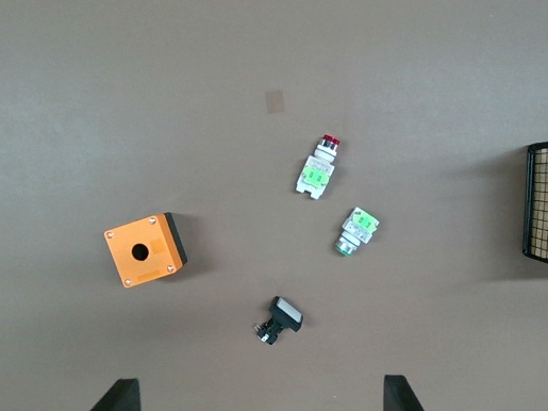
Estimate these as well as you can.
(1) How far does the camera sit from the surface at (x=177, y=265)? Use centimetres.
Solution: I'd say 52.9 cm.
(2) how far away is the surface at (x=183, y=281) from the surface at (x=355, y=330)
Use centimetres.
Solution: I'd say 25.8 cm.
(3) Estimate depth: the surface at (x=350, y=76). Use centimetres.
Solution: Somewhere near 56.0 cm.
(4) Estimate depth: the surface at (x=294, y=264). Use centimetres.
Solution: Depth: 58.0 cm.
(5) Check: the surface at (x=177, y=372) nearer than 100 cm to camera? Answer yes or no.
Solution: Yes
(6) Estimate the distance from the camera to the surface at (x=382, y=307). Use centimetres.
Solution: The camera is 58.1 cm from the surface at (x=382, y=307).
